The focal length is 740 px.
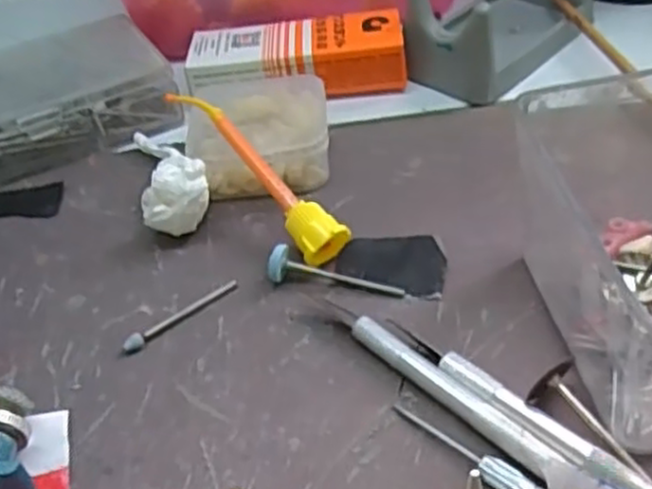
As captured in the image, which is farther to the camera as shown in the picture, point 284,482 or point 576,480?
point 284,482

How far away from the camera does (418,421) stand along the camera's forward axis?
0.698 feet

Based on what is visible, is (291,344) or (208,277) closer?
(291,344)

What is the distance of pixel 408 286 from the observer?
0.25 metres

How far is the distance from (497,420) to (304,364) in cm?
6.2

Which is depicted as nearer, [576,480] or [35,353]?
[576,480]

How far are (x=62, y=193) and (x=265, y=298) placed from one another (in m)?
0.11

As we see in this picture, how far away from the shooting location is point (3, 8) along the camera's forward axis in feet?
1.59

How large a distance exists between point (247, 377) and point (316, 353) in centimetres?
2.3

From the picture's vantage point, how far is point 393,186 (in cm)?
29.0

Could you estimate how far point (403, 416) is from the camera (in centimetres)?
21.4

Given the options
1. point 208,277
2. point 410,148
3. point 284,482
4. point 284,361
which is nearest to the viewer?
point 284,482

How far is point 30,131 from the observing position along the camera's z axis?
0.998 ft

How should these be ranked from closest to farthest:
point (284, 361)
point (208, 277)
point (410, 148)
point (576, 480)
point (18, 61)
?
point (576, 480)
point (284, 361)
point (208, 277)
point (410, 148)
point (18, 61)

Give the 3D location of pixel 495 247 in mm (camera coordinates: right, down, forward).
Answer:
(59, 1, 258)

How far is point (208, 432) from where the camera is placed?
0.22 meters

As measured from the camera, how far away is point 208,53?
1.111 ft

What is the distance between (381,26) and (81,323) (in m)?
0.18

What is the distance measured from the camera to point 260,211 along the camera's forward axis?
29.0 centimetres

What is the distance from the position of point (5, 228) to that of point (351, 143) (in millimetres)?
142

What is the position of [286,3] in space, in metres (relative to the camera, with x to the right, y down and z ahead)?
(-0.020, -0.123, 0.381)

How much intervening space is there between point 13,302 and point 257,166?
0.317 feet

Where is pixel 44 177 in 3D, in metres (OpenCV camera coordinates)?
(-0.117, -0.028, 0.317)
